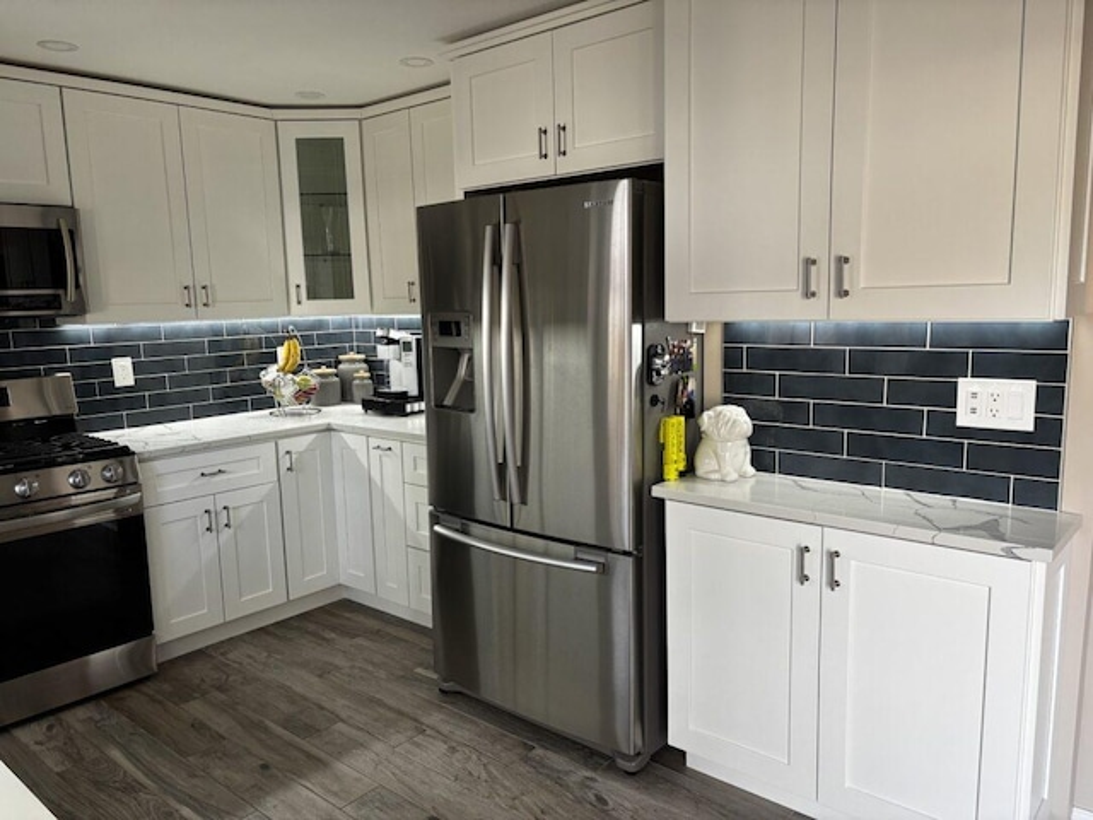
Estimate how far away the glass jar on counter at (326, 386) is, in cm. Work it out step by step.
Edge pixels: (326, 366), (326, 406)
Real size ≈ 21.1 cm
Apparent size = 406 - 366 = 40 px
Focal length ≈ 800 px
Distance = focal length × real size / apparent size = 800 × 21.1 / 40 = 422.0 cm
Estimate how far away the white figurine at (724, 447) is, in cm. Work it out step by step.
Edge pixels: (724, 404), (724, 481)
Real size ≈ 23.7 cm
Apparent size = 481 - 404 = 77 px
Distance = focal length × real size / apparent size = 800 × 23.7 / 77 = 246.2 cm
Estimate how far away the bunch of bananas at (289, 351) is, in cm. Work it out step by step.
Edge pixels: (289, 334), (288, 373)
Real size ≈ 19.7 cm
Apparent size = √((289 - 288)² + (373 - 334)²) = 39 px
Distance = focal length × real size / apparent size = 800 × 19.7 / 39 = 404.1 cm
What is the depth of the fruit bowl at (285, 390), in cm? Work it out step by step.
Edge pixels: (261, 384), (318, 384)
Real size ≈ 28.3 cm
Apparent size = 318 - 261 = 57 px
Distance = focal length × real size / apparent size = 800 × 28.3 / 57 = 397.2 cm
